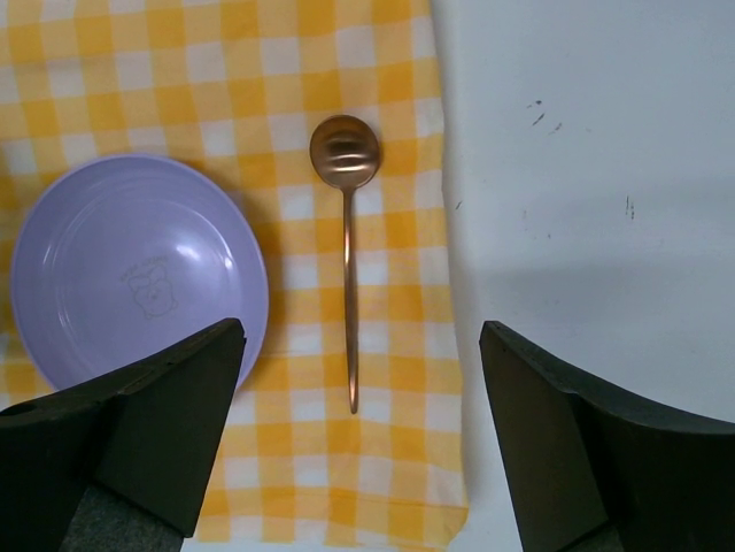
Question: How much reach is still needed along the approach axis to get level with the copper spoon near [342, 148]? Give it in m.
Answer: 0.178m

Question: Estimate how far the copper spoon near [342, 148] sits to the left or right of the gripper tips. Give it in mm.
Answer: left 19mm

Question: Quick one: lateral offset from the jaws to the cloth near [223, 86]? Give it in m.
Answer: left 0.106m

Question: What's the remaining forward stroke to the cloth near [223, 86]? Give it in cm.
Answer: 22.4cm

